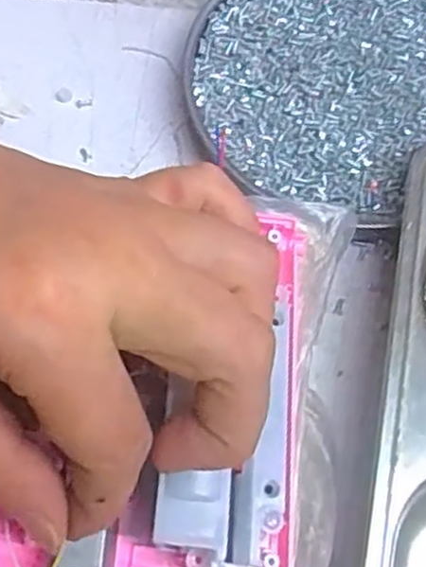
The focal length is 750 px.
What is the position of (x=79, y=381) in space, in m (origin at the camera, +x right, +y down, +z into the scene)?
(-0.031, 0.022, 0.177)

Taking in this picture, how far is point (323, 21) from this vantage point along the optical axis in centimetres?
32.3

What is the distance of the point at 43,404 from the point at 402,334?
0.430ft

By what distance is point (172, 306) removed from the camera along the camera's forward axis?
0.602 feet

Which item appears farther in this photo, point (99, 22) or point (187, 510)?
point (99, 22)

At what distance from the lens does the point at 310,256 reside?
27.1cm

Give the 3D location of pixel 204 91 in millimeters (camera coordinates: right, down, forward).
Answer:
(-3, -81, 310)

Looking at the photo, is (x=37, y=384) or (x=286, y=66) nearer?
(x=37, y=384)

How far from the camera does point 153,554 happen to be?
9.32 inches

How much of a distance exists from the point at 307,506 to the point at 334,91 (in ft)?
0.55

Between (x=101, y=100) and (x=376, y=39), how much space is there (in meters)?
0.12

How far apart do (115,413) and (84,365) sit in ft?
0.05

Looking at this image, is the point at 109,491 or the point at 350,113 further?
the point at 350,113

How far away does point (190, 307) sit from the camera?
7.24 inches

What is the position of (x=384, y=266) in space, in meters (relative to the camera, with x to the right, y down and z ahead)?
(0.068, -0.007, 0.306)

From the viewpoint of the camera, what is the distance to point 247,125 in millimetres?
310

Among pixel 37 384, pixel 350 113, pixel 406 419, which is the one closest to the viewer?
pixel 37 384

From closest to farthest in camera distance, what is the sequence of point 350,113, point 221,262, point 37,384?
point 37,384 < point 221,262 < point 350,113

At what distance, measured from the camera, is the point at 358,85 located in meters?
0.32

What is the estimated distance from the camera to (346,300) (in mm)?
300

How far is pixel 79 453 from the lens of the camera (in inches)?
7.24

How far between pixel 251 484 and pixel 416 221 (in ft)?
0.36

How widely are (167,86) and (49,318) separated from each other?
0.596 ft
